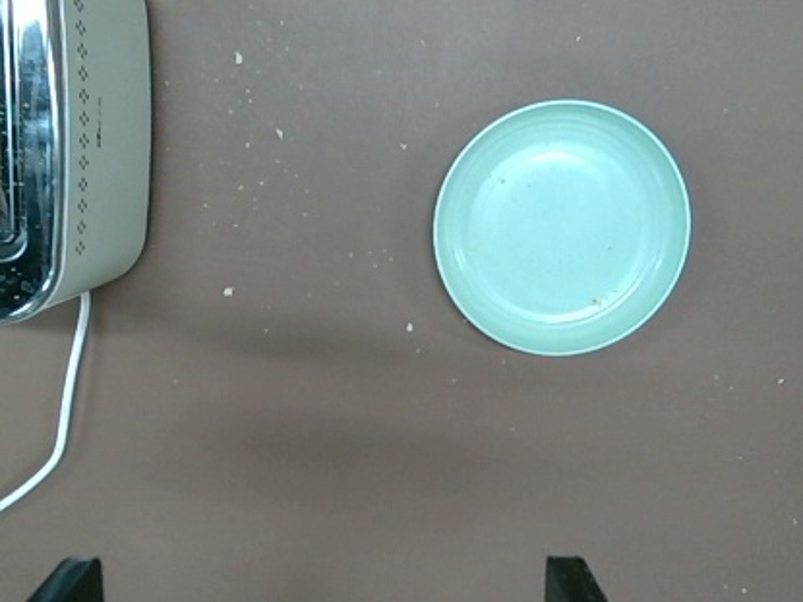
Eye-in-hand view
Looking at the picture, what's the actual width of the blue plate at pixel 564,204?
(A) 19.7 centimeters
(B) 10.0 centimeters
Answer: A
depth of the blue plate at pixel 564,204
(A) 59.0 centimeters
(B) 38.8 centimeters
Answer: A
